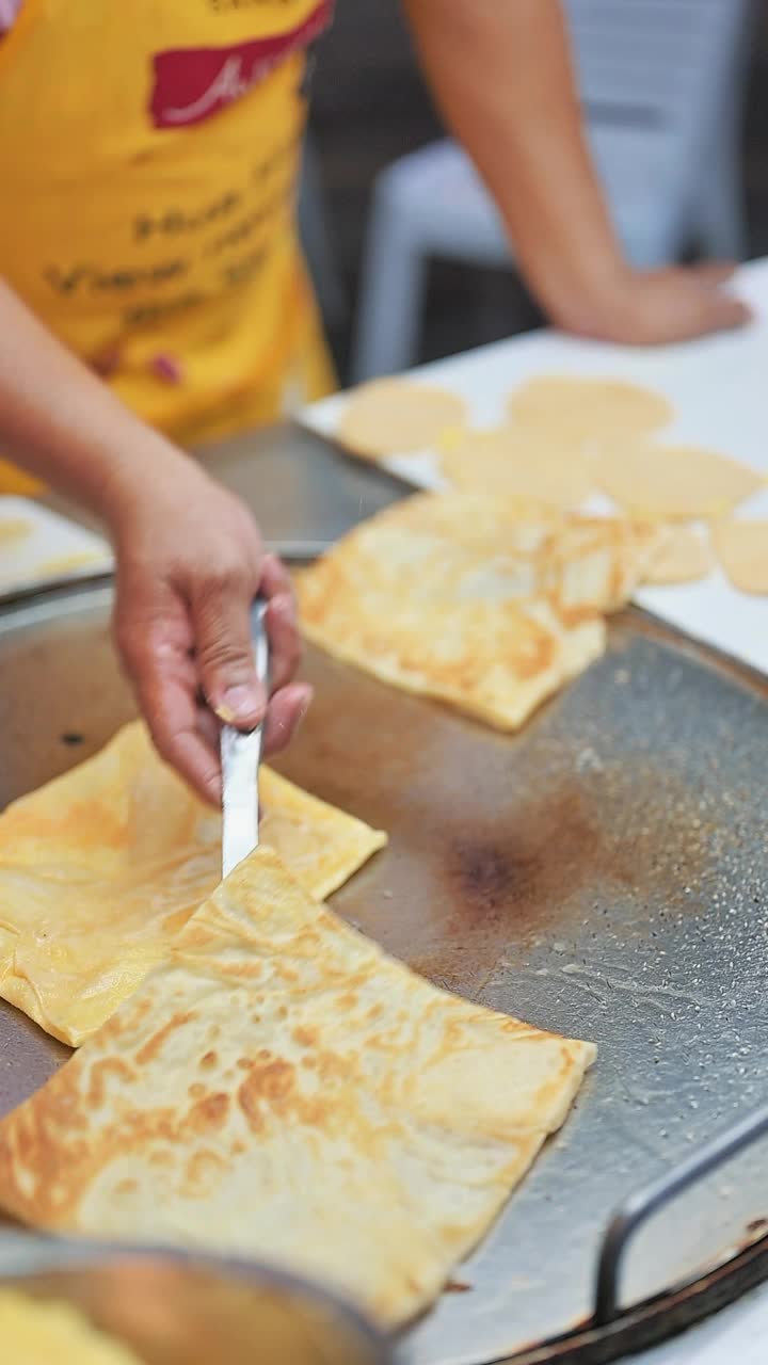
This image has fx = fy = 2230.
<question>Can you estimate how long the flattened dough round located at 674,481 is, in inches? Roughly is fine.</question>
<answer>5 inches.</answer>
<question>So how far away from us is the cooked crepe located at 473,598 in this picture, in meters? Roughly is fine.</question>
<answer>1.45 meters.</answer>
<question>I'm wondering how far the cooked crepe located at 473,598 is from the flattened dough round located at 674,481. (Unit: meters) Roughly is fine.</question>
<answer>0.23 meters.</answer>
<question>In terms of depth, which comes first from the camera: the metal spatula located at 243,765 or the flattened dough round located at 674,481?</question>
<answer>The metal spatula.</answer>
